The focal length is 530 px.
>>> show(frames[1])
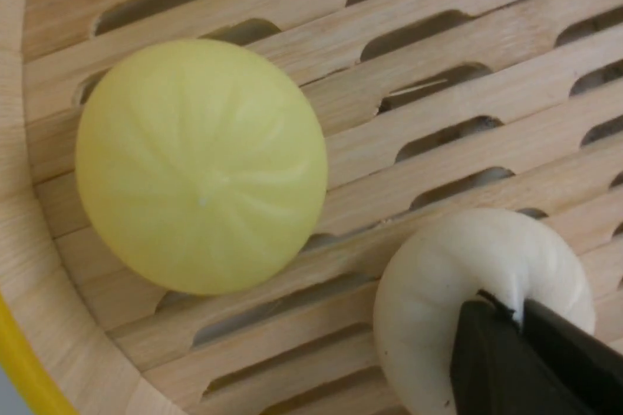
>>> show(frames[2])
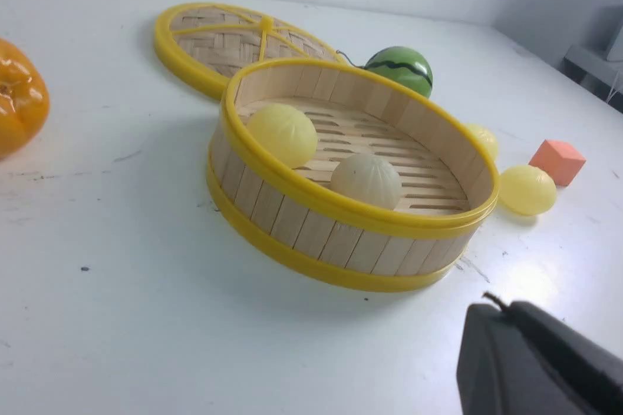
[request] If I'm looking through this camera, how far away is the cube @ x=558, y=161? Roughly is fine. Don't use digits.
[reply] fifty-seven centimetres
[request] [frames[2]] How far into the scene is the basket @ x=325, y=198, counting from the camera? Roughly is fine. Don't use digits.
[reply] thirty-three centimetres
